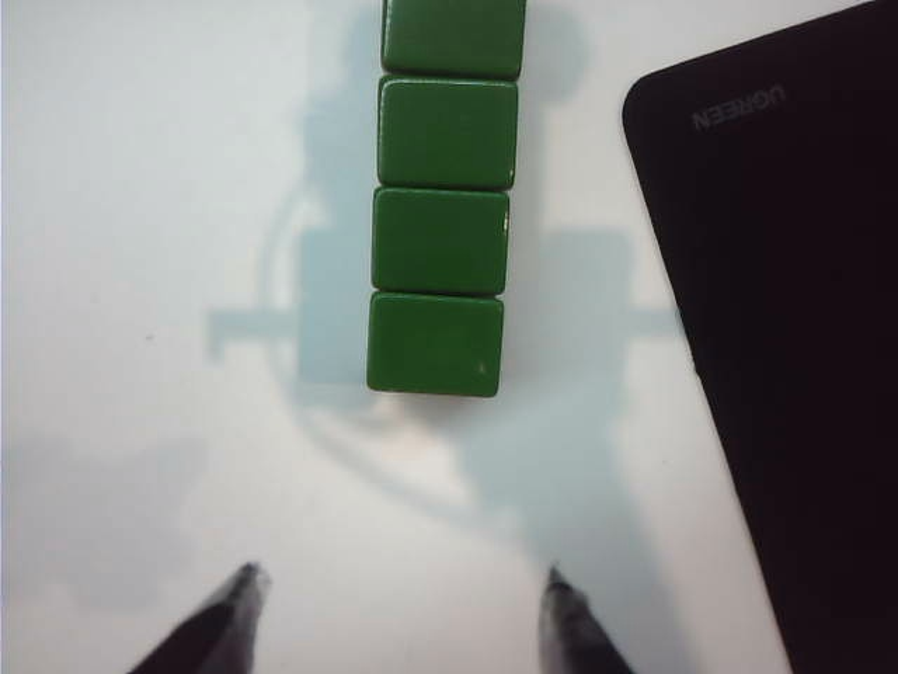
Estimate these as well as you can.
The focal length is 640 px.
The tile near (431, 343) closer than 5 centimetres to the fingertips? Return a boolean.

false

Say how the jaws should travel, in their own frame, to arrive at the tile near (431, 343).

left by 0.1 centimetres / down by 2.2 centimetres / forward by 11.5 centimetres

